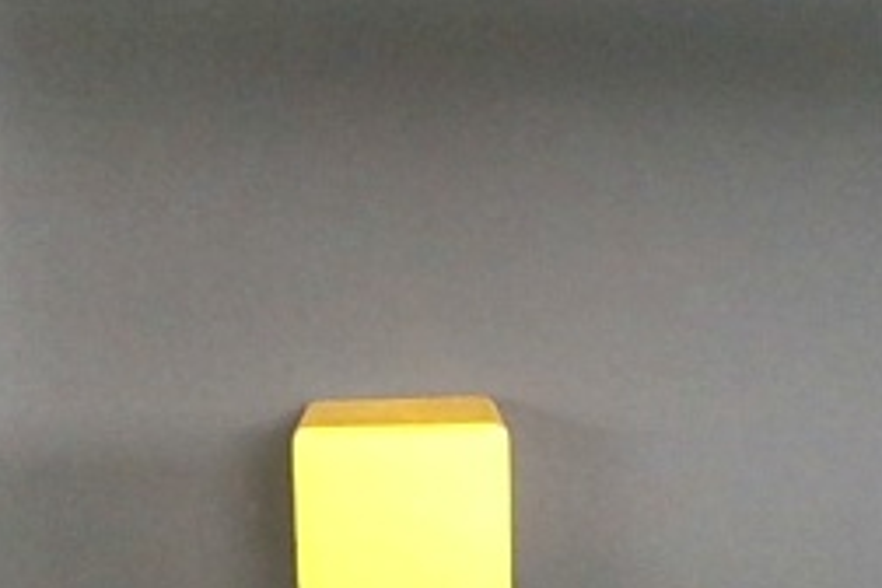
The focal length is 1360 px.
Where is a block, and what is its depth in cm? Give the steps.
Position in the image: (397, 477)
Endpoints: (295, 516), (509, 516)
Size in pixels = 509 - 295 = 214 px
Real size ≈ 4.9 cm
Depth = focal length * real size / size in pixels = 1360 * 4.9 / 214 = 31.1 cm
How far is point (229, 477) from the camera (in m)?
0.367
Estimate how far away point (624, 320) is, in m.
0.358
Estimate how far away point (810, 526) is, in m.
0.360
